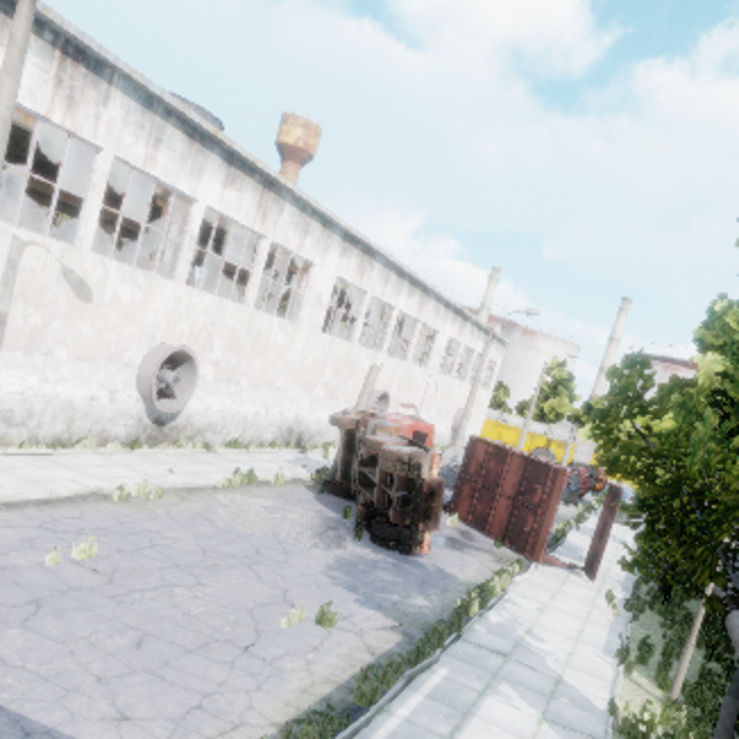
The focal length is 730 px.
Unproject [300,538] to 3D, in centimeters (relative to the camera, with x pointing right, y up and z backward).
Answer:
(-170, -428, -1776)

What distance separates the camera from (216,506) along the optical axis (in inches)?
735

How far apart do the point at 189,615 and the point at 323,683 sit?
2.56 metres

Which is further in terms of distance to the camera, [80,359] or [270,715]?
[80,359]

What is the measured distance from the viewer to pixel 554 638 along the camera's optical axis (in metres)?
15.1

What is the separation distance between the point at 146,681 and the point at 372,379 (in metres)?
18.8

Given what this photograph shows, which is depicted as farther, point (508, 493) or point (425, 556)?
point (508, 493)

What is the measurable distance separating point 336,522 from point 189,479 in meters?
4.44

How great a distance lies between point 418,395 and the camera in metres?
46.9

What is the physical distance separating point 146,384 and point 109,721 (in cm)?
1572

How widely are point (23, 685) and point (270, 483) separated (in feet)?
50.9

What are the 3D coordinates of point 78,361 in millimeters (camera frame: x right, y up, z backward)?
(-7993, 83, -20516)

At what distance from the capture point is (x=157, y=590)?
1196 cm

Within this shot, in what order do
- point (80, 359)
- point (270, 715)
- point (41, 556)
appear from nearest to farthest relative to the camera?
1. point (270, 715)
2. point (41, 556)
3. point (80, 359)

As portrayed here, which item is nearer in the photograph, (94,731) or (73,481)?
(94,731)

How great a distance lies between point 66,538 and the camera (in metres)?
13.3

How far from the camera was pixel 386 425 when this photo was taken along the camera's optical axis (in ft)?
72.7

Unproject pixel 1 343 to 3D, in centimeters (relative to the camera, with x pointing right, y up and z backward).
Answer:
(-891, 51, -1820)

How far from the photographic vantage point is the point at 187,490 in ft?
64.1

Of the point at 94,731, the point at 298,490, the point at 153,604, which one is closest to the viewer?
the point at 94,731

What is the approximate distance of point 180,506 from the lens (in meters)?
17.7

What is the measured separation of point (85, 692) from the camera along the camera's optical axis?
325 inches

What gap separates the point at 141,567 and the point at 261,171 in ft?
53.9
